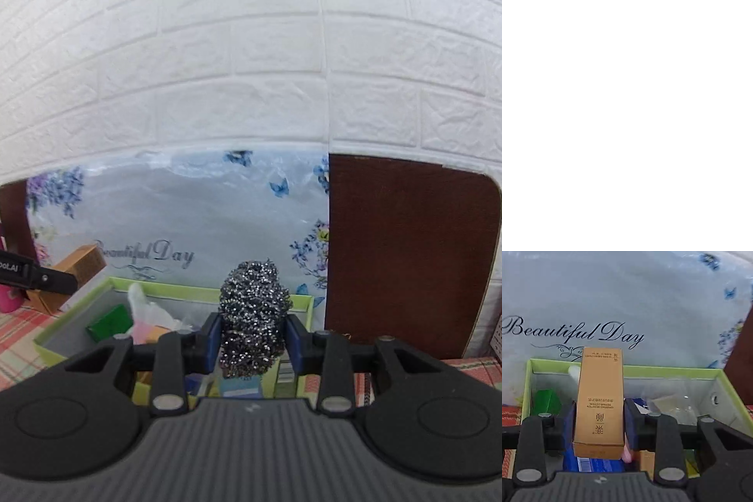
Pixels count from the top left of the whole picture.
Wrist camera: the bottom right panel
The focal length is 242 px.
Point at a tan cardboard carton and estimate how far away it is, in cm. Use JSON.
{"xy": [600, 402], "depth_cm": 13.4}
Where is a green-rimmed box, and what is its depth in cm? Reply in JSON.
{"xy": [668, 371], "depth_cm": 31.8}
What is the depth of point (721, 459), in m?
0.062
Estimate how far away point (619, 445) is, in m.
0.117
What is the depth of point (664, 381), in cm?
32.4
